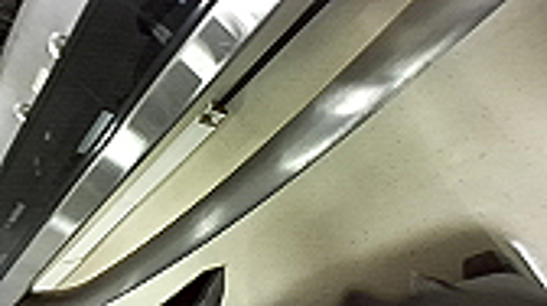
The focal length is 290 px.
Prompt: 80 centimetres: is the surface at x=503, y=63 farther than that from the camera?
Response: No

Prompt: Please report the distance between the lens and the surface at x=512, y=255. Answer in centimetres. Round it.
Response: 55

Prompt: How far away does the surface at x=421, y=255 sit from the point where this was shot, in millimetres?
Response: 640

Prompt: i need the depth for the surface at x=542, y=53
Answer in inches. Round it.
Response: 22

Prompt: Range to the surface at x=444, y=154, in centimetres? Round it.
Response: 63

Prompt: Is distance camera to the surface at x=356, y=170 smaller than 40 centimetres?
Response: No

